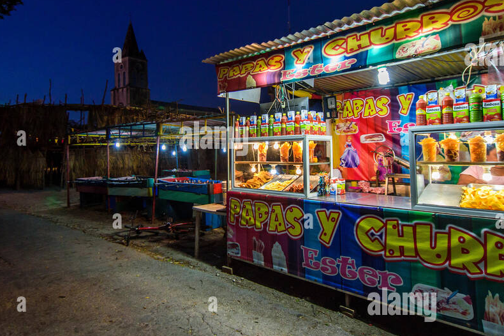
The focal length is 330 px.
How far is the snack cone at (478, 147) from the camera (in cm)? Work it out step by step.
Endpoints: (477, 135), (480, 162)
Real size ≈ 33.0 cm
Apparent size = √((480 - 477)² + (162 - 135)²) = 27 px
Depth = focal length × real size / apparent size = 330 × 33.0 / 27 = 403.3 cm
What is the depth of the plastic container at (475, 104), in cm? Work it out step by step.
Endpoints: (476, 87), (475, 122)
Real size ≈ 37.7 cm
Apparent size = √((476 - 475)² + (122 - 87)²) = 35 px
Depth = focal length × real size / apparent size = 330 × 37.7 / 35 = 355.5 cm
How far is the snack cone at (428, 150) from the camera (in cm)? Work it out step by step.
Endpoints: (428, 136), (428, 161)
Real size ≈ 33.0 cm
Apparent size = 161 - 136 = 25 px
Depth = focal length × real size / apparent size = 330 × 33.0 / 25 = 435.6 cm
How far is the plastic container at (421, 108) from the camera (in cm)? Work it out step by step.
Endpoints: (421, 95), (421, 125)
Real size ≈ 37.6 cm
Apparent size = 125 - 95 = 30 px
Depth = focal length × real size / apparent size = 330 × 37.6 / 30 = 413.6 cm
